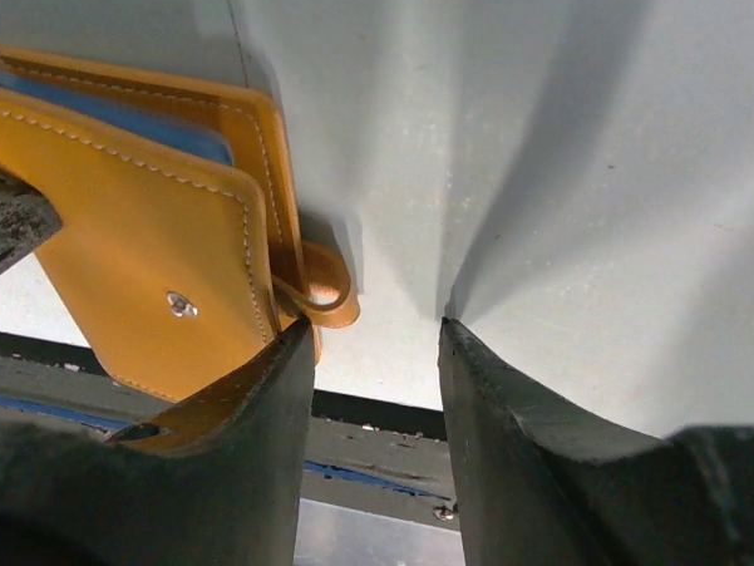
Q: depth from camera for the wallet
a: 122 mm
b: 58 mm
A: a
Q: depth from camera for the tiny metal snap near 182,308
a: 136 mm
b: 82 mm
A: a
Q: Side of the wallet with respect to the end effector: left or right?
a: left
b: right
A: a
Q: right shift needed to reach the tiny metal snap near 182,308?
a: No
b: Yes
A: a
